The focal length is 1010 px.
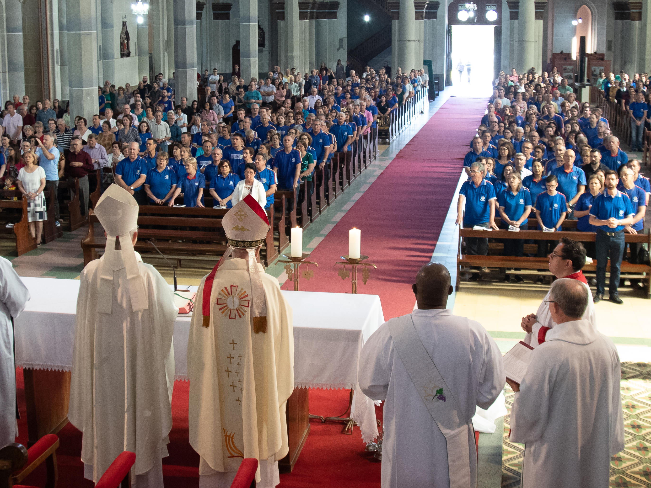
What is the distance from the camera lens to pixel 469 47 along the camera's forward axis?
4480 centimetres

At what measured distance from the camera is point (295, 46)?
1295 inches

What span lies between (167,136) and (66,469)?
12919mm

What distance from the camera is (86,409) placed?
569 centimetres

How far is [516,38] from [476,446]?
28.8 metres

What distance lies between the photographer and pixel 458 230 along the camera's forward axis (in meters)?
11.6

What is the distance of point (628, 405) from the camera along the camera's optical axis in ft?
25.0

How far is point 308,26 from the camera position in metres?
33.1

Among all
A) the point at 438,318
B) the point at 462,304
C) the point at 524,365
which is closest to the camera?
the point at 438,318

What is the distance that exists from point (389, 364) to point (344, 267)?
5.39m

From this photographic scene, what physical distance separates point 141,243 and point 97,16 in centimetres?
969

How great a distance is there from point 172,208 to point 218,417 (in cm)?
658

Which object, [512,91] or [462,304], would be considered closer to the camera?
[462,304]

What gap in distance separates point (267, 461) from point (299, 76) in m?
25.4

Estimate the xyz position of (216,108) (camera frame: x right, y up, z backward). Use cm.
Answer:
(-231, 286, -2114)

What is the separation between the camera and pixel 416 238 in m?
13.5

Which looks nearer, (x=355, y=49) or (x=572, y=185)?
(x=572, y=185)

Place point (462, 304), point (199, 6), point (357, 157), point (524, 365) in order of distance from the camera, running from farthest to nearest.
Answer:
point (199, 6)
point (357, 157)
point (462, 304)
point (524, 365)

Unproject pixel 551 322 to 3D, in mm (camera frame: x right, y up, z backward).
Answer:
(1186, -407, -5419)

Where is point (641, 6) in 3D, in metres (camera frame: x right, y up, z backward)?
(9.71, 7.32, -31.20)

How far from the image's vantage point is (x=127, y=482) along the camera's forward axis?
18.2 feet

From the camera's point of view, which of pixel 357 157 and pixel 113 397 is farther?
pixel 357 157

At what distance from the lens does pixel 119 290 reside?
5.54m
